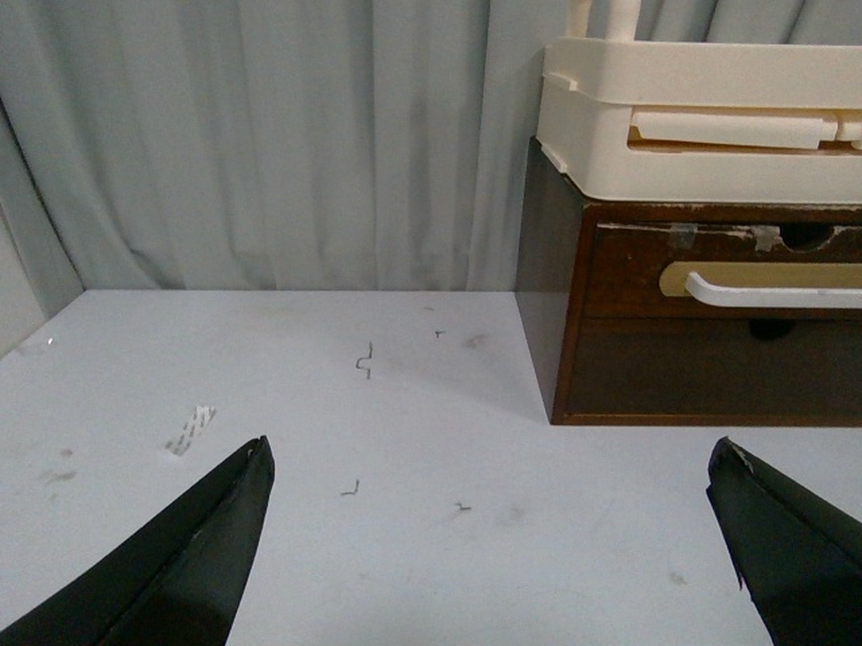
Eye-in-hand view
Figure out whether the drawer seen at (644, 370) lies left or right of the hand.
Right.

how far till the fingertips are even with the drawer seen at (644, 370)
30.9 centimeters.

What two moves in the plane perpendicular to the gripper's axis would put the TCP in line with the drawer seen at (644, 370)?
17.7 centimeters right, then 19.4 centimeters down.

